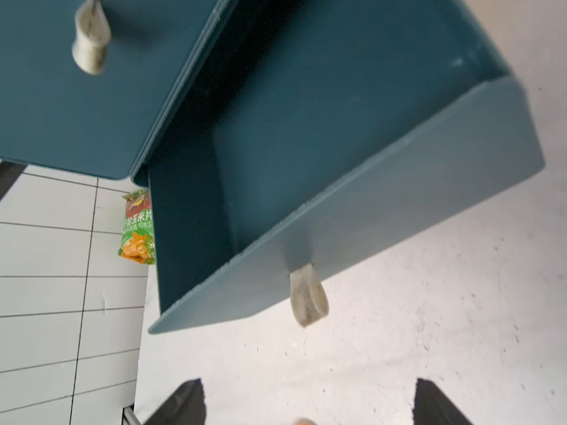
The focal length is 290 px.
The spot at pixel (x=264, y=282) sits 12.6 cm from the camera.
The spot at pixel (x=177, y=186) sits 20.6 cm from the camera.
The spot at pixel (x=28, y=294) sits 53.9 cm from the camera.
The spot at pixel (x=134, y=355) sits 63.2 cm from the camera.
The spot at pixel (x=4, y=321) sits 51.5 cm from the camera.
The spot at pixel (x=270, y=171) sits 19.2 cm from the camera.
